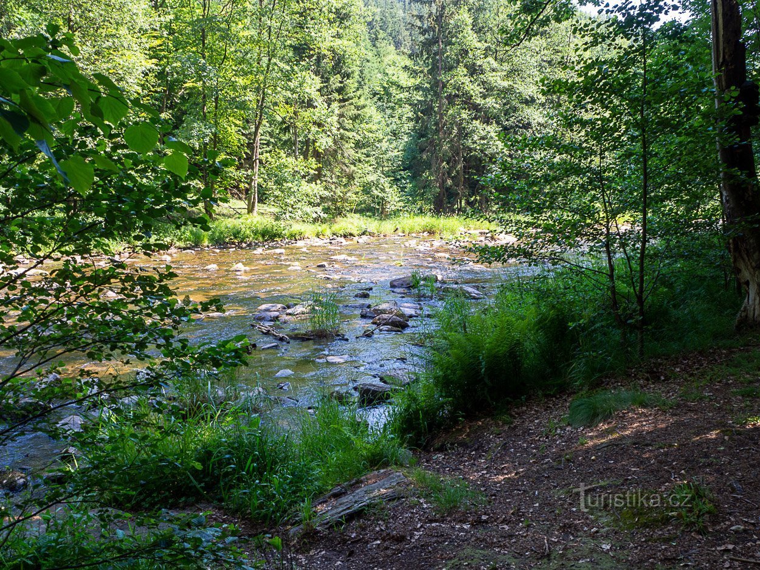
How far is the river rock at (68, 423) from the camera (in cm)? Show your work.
Endpoints: (59, 421), (82, 423)
True size ≈ 25.8 cm
Apparent size = √((82 - 59)² + (423 - 421)²) = 23 px
Focal length ≈ 490 px
Depth = focal length × true size / apparent size = 490 × 25.8 / 23 = 549.7 cm
